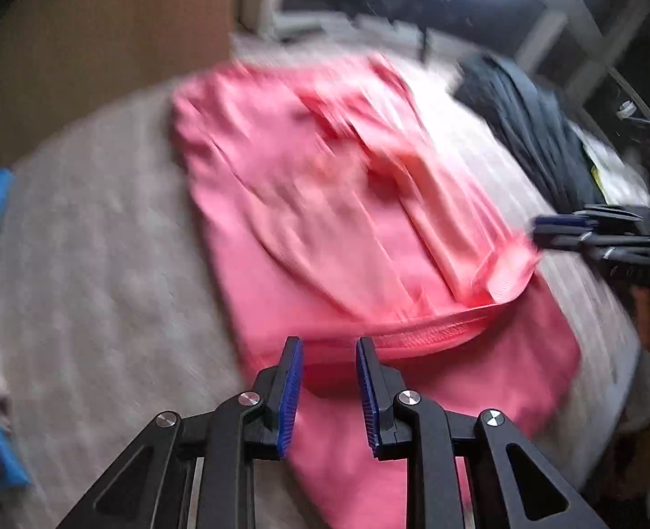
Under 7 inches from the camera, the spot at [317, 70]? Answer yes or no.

no

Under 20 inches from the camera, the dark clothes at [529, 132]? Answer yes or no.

yes

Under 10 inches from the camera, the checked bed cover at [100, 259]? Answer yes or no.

yes

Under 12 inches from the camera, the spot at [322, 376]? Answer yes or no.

yes

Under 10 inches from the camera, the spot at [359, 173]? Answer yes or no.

yes

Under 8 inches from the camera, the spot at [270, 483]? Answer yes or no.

yes

